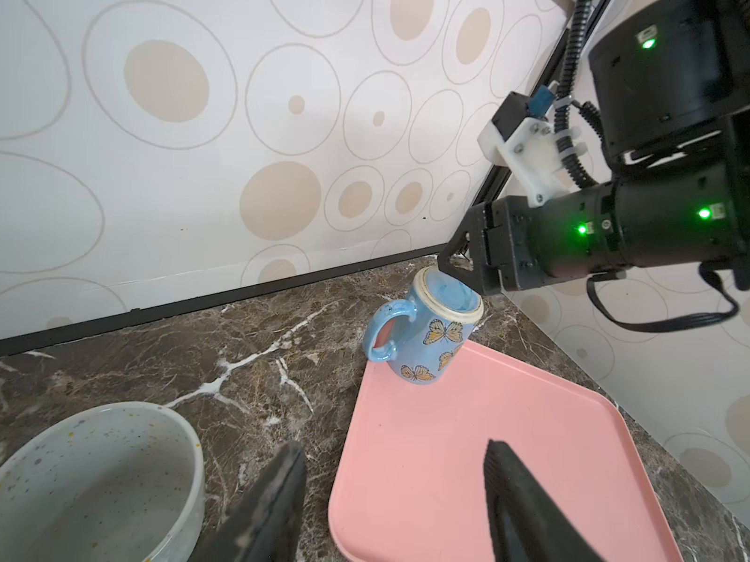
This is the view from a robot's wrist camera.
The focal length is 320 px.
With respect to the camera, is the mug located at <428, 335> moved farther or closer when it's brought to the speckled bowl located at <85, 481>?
Closer.
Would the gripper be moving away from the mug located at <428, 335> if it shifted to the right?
No.
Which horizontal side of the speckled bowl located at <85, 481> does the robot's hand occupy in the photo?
Right.
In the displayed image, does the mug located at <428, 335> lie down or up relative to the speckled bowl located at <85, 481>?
Up.
